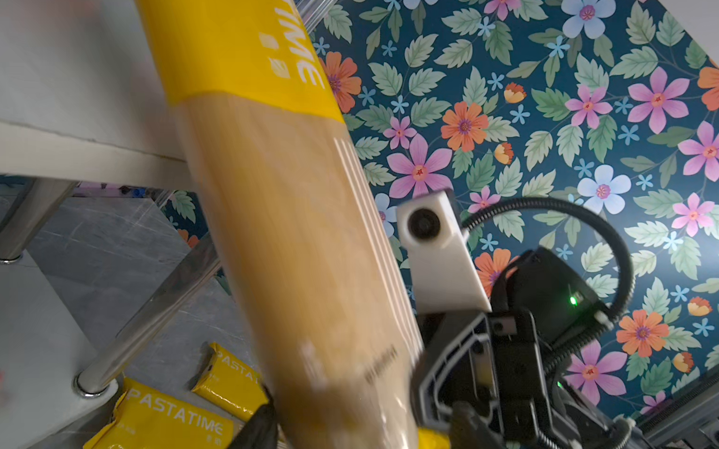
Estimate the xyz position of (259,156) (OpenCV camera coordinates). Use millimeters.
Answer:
(-33, -20, 105)

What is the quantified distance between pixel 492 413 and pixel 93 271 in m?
0.553

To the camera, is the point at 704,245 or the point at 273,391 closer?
the point at 273,391

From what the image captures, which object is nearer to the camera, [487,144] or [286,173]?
[286,173]

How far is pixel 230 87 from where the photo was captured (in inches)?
4.30

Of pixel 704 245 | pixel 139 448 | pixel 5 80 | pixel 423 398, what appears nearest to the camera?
pixel 5 80

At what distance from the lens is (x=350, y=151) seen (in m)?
0.139

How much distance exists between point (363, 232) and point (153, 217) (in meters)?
0.670

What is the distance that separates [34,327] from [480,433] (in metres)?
0.417

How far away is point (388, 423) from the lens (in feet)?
0.360

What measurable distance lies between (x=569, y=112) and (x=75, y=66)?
685mm

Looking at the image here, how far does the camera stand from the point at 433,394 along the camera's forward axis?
13.3cm

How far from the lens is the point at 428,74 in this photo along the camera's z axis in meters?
0.624

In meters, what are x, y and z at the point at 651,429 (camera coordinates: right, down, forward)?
(0.556, 0.364, 0.563)

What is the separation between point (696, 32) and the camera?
53.6cm

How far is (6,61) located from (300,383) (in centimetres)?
12.1

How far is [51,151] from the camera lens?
89mm

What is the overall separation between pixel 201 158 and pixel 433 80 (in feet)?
1.983

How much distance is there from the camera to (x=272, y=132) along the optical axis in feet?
0.366

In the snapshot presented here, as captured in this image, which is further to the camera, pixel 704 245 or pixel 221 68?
pixel 704 245

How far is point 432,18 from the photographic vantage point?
2.026 feet

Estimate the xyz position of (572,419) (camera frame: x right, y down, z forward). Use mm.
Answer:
(174, 149, 244)

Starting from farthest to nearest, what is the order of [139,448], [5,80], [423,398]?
[139,448] > [423,398] > [5,80]
